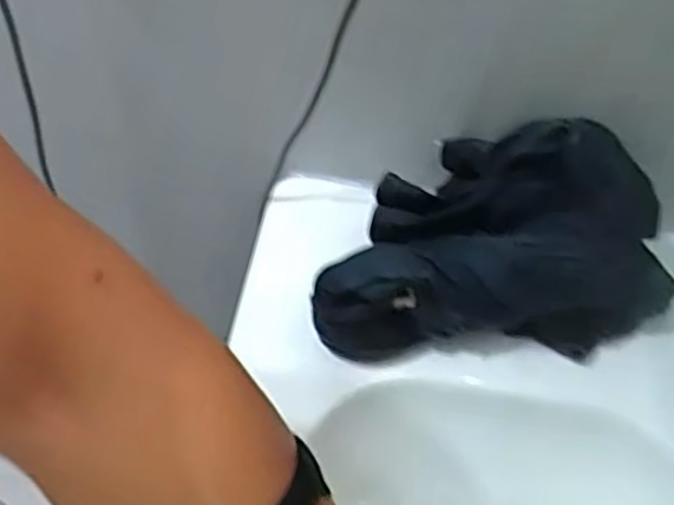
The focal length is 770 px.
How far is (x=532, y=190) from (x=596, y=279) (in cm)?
8.3

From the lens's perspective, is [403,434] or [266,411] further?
[403,434]

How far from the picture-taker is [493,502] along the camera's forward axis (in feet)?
1.996

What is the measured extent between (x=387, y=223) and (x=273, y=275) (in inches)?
7.48

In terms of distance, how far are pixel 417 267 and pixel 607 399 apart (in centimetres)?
19.0

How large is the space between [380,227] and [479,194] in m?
0.080

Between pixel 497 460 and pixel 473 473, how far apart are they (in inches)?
0.87

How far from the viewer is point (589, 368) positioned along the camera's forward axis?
0.616 meters

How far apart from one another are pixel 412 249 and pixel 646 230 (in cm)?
19.1

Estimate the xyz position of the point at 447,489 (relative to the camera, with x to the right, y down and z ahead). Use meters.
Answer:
(0.089, 0.190, 0.617)

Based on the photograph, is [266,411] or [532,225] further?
[532,225]

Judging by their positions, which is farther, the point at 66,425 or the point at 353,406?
the point at 353,406

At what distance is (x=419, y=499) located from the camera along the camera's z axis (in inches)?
24.47

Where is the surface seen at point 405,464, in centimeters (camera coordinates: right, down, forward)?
(5.5, 17.1, 62.1)

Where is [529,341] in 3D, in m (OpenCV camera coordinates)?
(0.156, 0.072, 0.622)

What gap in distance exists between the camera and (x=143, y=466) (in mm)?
286

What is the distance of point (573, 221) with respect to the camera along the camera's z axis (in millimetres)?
582

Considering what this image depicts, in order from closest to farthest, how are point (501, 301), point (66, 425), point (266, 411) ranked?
point (66, 425) → point (266, 411) → point (501, 301)

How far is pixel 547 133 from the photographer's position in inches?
23.08

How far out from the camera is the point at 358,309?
55.8 cm

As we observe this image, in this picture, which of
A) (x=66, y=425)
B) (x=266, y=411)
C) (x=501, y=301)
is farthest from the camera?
(x=501, y=301)

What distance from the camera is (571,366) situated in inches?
24.26

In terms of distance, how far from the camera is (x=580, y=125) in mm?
576
